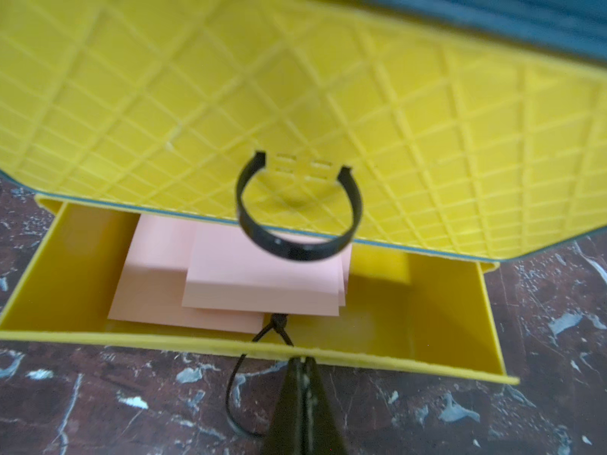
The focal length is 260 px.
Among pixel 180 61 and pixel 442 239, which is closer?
pixel 180 61

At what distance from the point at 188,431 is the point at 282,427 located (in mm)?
100

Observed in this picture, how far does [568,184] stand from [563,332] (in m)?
0.194

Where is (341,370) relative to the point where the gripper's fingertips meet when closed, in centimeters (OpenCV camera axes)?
(2.3, 3.0, 5.9)

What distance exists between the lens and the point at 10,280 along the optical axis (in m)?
0.145

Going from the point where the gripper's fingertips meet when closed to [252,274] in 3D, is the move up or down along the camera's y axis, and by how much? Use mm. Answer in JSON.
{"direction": "up", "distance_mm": 27}

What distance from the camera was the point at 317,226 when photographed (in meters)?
0.093

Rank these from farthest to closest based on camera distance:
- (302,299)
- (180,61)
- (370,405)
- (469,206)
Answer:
(370,405) → (302,299) → (469,206) → (180,61)

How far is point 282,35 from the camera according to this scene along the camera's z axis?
4.0cm

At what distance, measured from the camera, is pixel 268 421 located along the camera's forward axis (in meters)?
0.139

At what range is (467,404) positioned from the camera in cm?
16.0

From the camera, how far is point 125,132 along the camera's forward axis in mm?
61

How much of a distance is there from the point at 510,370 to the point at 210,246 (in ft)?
0.674

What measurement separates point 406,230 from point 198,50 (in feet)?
0.253

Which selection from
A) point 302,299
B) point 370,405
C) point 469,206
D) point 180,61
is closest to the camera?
point 180,61

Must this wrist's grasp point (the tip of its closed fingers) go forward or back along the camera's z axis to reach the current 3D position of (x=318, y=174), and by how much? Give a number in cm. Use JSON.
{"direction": "back", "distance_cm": 2.8}

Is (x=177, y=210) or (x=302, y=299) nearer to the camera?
(x=177, y=210)

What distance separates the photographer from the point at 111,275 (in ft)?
0.446

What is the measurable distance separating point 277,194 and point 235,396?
119mm

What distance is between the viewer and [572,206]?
0.236ft

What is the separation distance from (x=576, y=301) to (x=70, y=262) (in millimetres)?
329

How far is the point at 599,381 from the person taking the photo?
180 millimetres

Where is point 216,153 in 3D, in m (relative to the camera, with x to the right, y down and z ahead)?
(-0.022, -0.017, 0.064)

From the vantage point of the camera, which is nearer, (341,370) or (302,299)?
(302,299)

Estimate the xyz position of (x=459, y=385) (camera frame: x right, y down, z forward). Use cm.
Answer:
(9.8, 9.3, 16.3)

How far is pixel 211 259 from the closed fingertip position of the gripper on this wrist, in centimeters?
6.5

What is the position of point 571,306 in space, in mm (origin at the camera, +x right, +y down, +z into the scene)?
(205, 57, 200)
